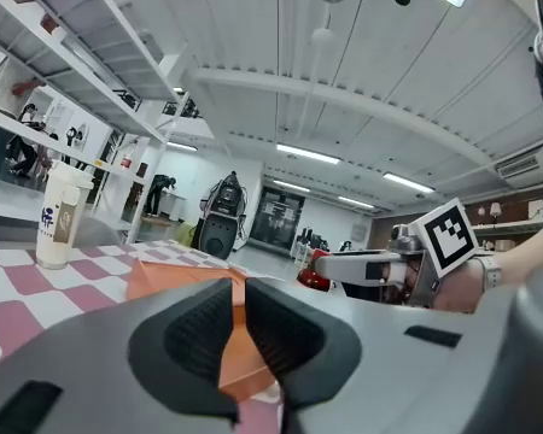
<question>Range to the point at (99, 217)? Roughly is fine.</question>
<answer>109 cm</answer>
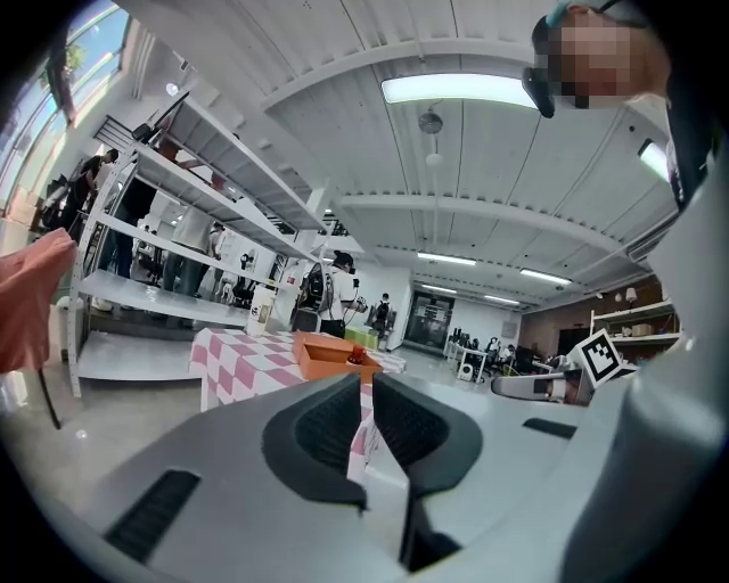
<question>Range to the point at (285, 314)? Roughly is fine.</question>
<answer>217 cm</answer>
